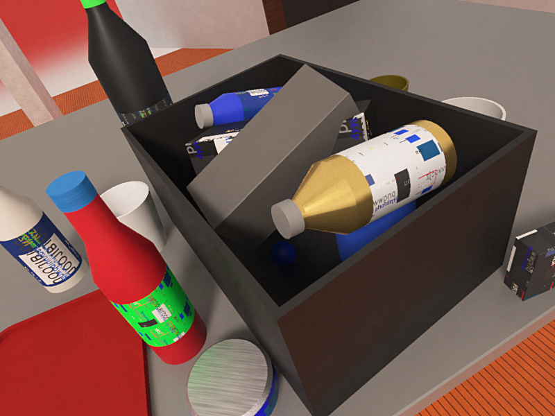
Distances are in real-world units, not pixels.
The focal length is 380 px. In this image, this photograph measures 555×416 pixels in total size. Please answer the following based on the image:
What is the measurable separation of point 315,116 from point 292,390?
0.26m

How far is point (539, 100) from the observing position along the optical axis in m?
0.63

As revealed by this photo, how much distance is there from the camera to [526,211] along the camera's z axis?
18.07 inches

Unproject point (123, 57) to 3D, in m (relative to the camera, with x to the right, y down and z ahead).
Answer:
(-0.212, -0.207, 0.518)

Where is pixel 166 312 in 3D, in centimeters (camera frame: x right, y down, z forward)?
(-10.6, 10.0, 36.0)

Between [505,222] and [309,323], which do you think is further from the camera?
[505,222]

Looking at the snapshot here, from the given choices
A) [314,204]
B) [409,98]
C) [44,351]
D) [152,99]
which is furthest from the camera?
[152,99]

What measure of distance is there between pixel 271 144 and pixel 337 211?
0.10m

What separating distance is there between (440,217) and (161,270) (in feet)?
0.80

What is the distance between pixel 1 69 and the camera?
2.25m

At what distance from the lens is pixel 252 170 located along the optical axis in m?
0.36

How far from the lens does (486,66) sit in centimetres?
75.3

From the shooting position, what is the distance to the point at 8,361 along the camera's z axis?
45.8cm

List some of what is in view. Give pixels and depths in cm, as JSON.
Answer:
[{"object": "ball", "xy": [282, 254], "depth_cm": 45.4}, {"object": "bottle", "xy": [131, 272], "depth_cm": 32.0}, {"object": "box", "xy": [271, 157], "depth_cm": 35.4}]

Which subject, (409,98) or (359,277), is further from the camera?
(409,98)

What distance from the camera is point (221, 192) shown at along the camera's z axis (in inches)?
14.52

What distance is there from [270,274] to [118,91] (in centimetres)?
34.5

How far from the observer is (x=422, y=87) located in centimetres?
74.5
